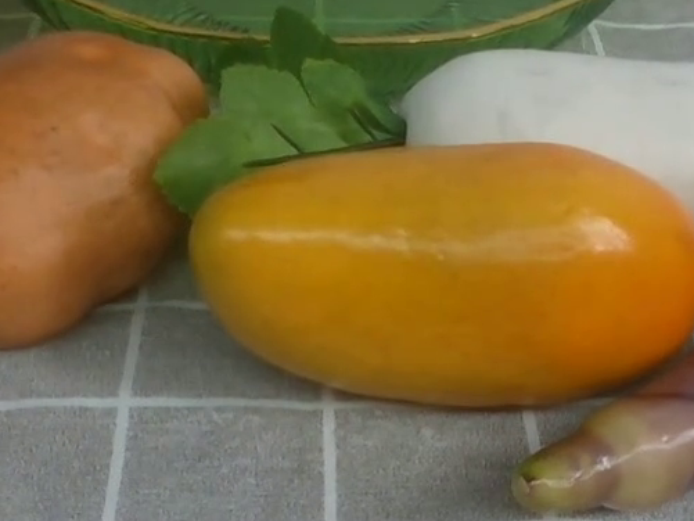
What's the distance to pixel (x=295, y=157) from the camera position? It's roughly 31 centimeters from the lens.
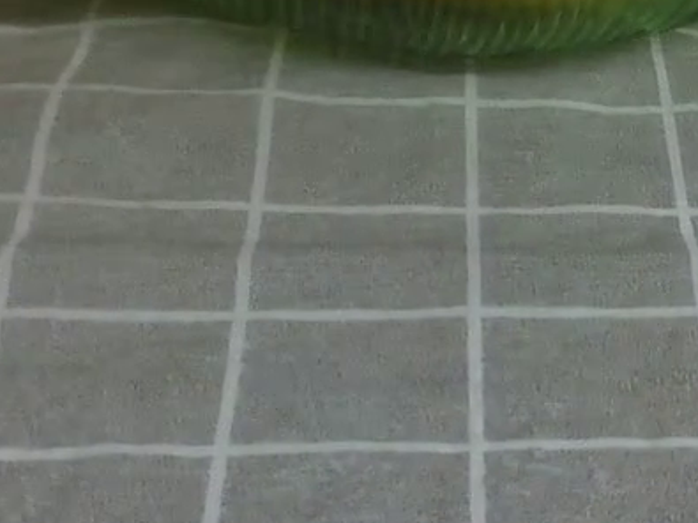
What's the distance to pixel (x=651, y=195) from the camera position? It's roughly 36 centimeters from the lens.
